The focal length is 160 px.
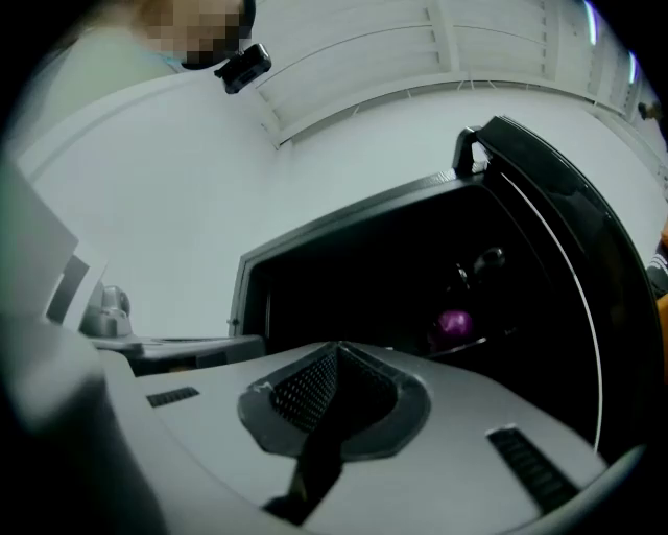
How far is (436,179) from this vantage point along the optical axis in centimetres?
14.3

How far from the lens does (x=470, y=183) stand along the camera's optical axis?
0.12 m

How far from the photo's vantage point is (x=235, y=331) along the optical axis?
6.84 inches

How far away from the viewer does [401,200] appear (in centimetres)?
15.1

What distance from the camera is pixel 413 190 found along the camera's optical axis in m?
0.15

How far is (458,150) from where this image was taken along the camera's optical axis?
4.73 inches

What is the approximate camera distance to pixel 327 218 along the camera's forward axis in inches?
7.21

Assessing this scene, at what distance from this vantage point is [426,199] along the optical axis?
14.1 centimetres

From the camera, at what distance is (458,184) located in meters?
0.13

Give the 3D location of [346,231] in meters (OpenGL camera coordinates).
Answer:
(0.008, 0.037, -0.172)

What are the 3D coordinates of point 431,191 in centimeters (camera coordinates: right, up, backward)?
(9.6, 7.6, -14.1)
